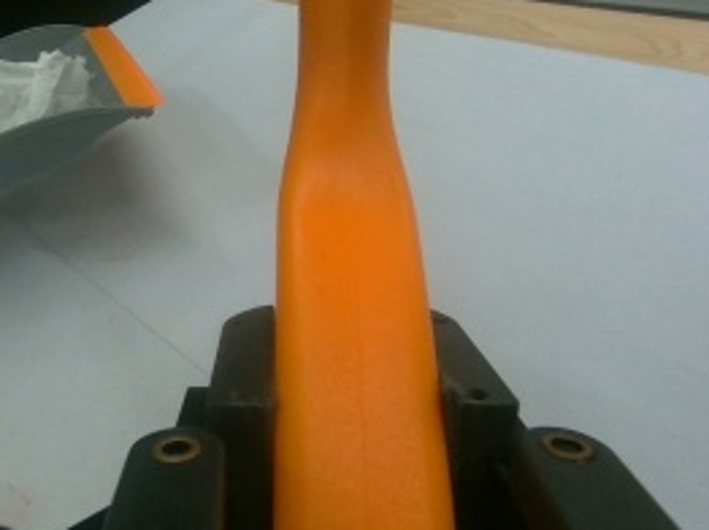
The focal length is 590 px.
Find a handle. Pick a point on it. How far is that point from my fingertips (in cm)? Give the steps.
Where the fingertips would meet: pixel (329, 355), depth ≈ 11.2 cm
Handle: pixel (361, 269), depth ≈ 8.9 cm
Forward = object depth - fingertip depth = 8.9 - 11.2 = -2.3 cm
Right of the fingertips ≈ 0.3 cm
Down from the fingertips ≈ -1.4 cm
Total distance = sqrt(forward^2 + right^2 + down^2) = sqrt((-2.3)^2 + 0.3^2 + (-1.4)^2) = 2.7 cm
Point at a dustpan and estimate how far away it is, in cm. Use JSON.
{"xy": [14, 131], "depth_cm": 26.6}
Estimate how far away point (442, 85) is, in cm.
36.8
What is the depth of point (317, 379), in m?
0.081
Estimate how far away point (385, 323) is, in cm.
8.5
